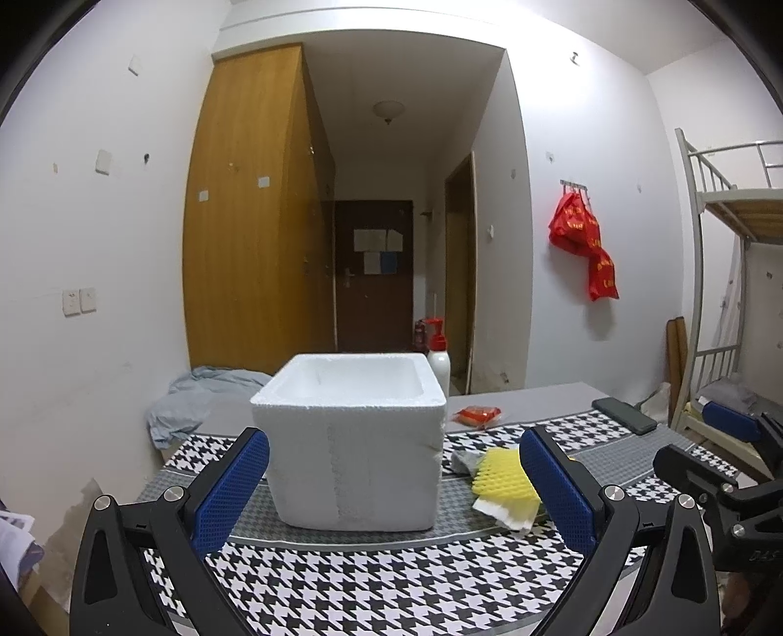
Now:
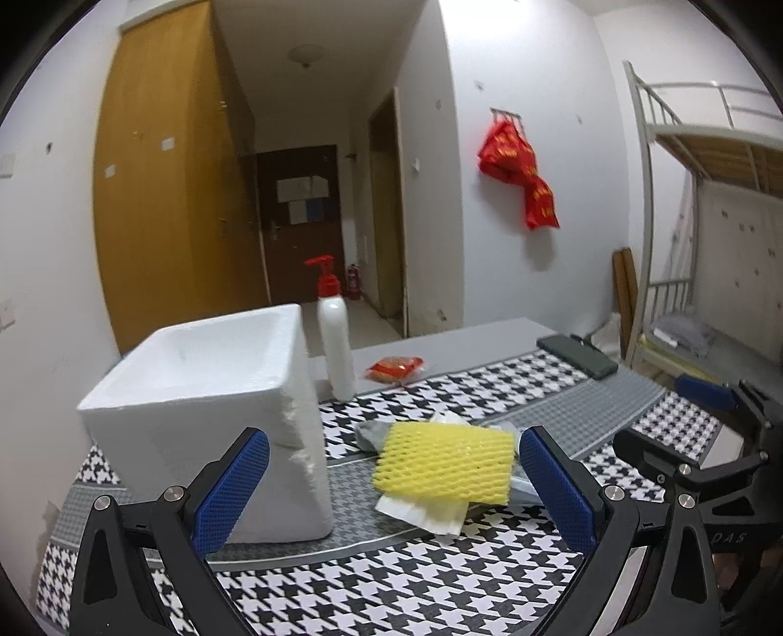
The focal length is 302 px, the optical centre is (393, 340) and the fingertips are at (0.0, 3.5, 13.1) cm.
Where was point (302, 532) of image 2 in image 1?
[413, 522]
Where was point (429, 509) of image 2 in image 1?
[511, 510]
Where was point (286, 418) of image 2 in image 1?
[441, 427]
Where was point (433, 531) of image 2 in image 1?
[512, 527]
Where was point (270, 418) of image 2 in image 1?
[431, 425]
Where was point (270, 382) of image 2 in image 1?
[435, 402]
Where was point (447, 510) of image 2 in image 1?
[523, 512]
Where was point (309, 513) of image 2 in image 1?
[428, 505]
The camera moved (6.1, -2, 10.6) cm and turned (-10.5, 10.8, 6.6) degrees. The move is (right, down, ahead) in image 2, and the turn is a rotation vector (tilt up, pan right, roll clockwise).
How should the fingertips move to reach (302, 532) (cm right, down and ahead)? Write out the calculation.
In image 1: (413, 522)
Lens distortion: too large to triangulate
Estimated depth ≈ 20.4 cm
Right of the camera ≈ -7.6 cm
Down from the camera ≈ 15.9 cm
From the fingertips = (right, down, depth) - fingertips = (-7.6, 15.9, 20.4) - (0.0, 3.5, 13.1) = (-7.6, 12.4, 7.3) cm
Between the fingers? no
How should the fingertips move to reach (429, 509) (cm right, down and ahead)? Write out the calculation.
In image 1: (511, 510)
Lens distortion: too large to triangulate
Estimated depth ≈ 21.8 cm
Right of the camera ≈ 2.9 cm
Down from the camera ≈ 13.8 cm
From the fingertips = (right, down, depth) - fingertips = (2.9, 13.8, 21.8) - (0.0, 3.5, 13.1) = (2.9, 10.3, 8.7) cm
Between the fingers? no
